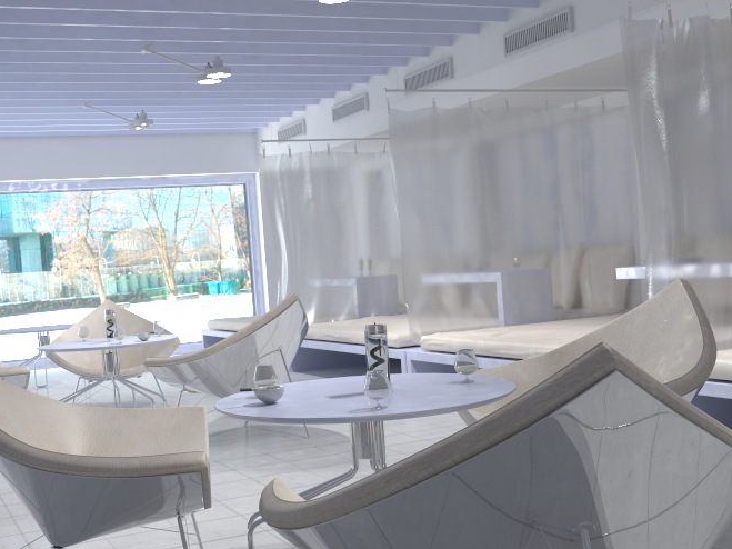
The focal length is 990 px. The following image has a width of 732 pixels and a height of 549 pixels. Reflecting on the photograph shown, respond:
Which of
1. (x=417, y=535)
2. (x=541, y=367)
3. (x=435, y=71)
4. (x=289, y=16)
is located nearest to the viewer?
(x=417, y=535)

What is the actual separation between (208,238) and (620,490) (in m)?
11.6

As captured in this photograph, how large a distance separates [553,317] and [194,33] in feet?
10.2

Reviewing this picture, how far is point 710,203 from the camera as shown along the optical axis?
455cm

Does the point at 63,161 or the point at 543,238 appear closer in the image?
the point at 543,238

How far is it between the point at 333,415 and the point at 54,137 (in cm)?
869

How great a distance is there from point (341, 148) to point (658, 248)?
17.9ft

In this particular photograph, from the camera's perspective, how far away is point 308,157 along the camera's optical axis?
846cm

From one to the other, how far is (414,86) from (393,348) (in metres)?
2.46

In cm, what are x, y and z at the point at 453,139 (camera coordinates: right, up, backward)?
(57, 89, -658)

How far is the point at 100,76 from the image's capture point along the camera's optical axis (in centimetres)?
768

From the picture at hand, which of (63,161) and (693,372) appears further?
(63,161)

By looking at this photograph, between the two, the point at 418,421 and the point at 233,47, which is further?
the point at 233,47

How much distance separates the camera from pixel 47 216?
39.0ft

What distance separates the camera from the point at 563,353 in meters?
3.64

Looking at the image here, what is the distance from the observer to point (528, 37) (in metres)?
6.65

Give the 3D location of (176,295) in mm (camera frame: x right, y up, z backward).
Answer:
(-2459, -265, -12612)

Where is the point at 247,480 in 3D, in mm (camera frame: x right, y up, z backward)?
(-506, -879, -4159)

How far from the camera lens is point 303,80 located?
333 inches

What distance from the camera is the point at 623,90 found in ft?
23.6

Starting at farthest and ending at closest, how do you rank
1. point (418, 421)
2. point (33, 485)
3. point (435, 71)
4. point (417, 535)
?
point (435, 71), point (418, 421), point (33, 485), point (417, 535)

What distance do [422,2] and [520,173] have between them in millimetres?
1372

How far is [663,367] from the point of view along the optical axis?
3276 millimetres
